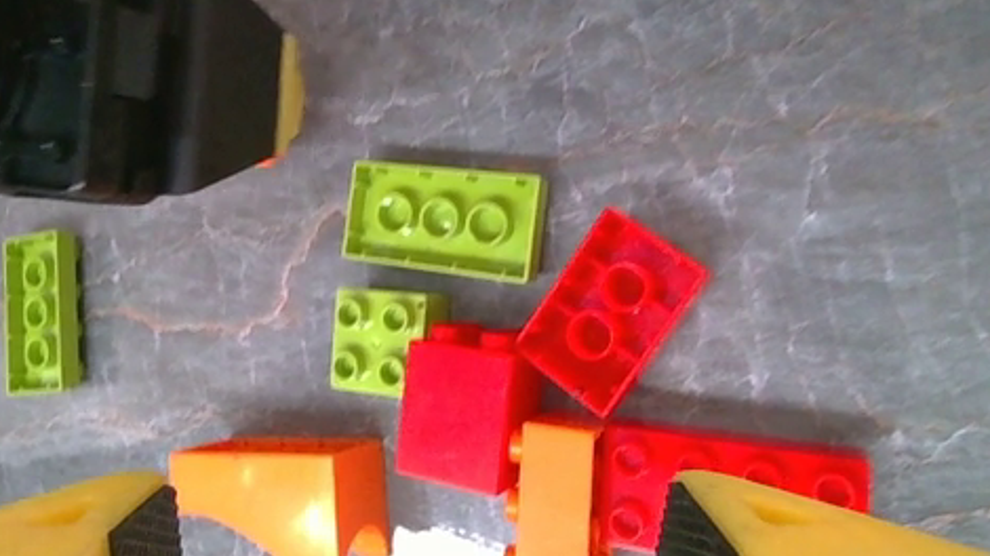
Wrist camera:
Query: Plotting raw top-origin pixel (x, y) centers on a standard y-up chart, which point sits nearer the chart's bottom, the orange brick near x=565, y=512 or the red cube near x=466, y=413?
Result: The red cube.
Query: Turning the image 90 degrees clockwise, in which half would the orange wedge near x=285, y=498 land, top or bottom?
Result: Top.
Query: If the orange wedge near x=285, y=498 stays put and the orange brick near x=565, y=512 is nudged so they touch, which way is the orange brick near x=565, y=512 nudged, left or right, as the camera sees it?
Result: Left.
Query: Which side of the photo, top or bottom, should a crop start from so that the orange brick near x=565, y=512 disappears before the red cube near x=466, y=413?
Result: Bottom.
